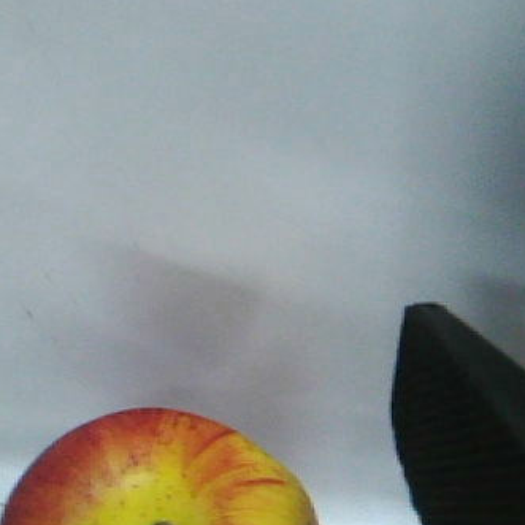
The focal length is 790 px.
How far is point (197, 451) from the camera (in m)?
0.176
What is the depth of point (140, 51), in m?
0.183
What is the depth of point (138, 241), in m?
0.199
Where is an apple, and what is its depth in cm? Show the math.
Position in the image: (157, 505)
Endpoints: (16, 487), (302, 487)
Apparent size = 302 - 16 = 286 px
True size: about 6.4 cm
Depth = focal length * true size / apparent size = 790 * 6.4 / 286 = 17.7 cm
